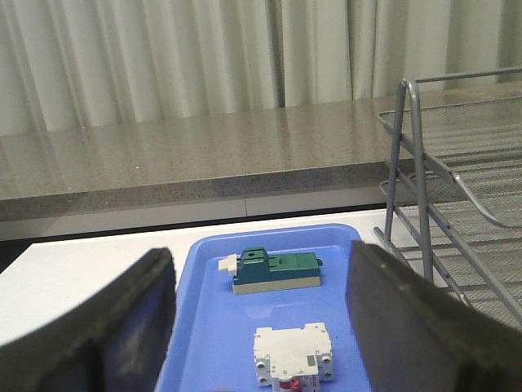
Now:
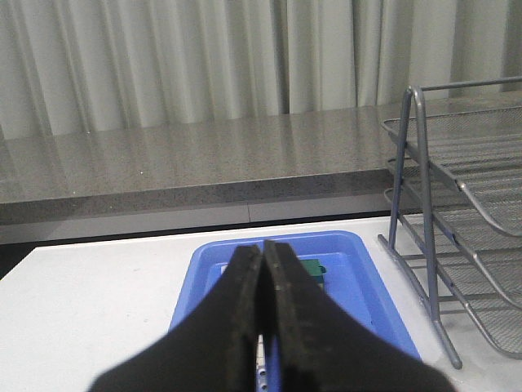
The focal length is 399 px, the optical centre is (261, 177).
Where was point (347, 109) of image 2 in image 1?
[343, 101]
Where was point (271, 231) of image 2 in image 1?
[268, 225]
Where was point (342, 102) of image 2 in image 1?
[337, 95]
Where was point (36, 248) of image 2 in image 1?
[32, 245]
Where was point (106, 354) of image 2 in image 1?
hidden
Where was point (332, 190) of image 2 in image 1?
[328, 183]
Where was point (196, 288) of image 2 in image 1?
[194, 282]
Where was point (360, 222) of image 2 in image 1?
[357, 215]
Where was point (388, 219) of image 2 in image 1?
[384, 211]
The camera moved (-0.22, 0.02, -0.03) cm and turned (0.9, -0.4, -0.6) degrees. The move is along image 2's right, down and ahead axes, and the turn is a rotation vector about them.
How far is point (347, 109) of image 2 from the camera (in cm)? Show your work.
Match in image 1: (343, 101)
Lens distortion: small
Corrected for the turn = (343, 101) rotated by (-0.9, 0.4, 0.6) degrees = (346, 108)
Shift in x = 346 − 347 = -1 px, too small to triangulate
Estimated depth ≈ 125.4 cm
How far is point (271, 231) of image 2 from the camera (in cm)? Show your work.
Match in image 1: (268, 225)
Lens distortion: small
Corrected for the turn = (268, 225) rotated by (-0.9, 0.4, 0.6) degrees = (270, 231)
Shift in x = 270 − 271 = -1 px, too small to triangulate
Estimated depth ≈ 73.0 cm
